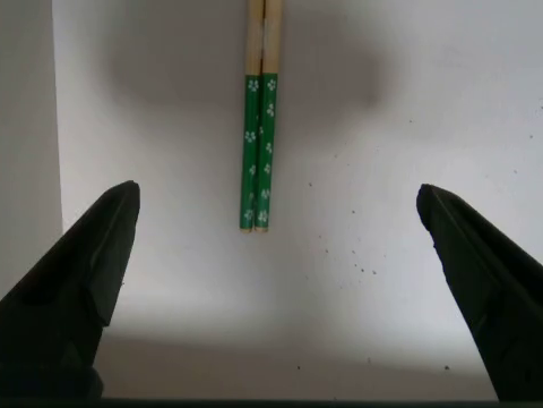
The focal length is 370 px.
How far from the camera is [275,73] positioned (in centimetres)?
17.0

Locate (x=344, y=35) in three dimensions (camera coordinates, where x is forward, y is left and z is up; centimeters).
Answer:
(17.4, -3.4, 7.8)

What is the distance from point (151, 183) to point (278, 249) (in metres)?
0.077

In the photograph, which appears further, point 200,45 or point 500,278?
point 200,45

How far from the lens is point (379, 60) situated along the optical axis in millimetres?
178

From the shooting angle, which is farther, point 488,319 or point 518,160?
point 518,160

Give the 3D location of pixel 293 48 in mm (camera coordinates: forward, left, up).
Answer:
(173, -10, 73)

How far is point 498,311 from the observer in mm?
88

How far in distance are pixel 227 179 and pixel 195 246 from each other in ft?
0.137

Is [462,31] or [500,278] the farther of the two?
[462,31]

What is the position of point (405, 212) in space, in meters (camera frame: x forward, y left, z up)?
(0.202, -0.071, -0.004)

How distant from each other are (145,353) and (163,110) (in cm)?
14.3

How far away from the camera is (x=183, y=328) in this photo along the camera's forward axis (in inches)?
8.46

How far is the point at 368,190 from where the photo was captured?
198 millimetres

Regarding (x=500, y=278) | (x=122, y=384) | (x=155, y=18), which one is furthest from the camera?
(x=122, y=384)

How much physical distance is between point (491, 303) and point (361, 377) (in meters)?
0.165

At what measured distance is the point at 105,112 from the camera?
172mm

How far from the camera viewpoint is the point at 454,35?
177 millimetres

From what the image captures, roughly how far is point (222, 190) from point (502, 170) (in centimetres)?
14.6

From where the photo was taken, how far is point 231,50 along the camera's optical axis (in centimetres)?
17.0

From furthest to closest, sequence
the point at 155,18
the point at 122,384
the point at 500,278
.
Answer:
the point at 122,384 > the point at 155,18 > the point at 500,278

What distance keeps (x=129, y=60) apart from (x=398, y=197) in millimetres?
150

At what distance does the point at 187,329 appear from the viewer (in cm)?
21.5
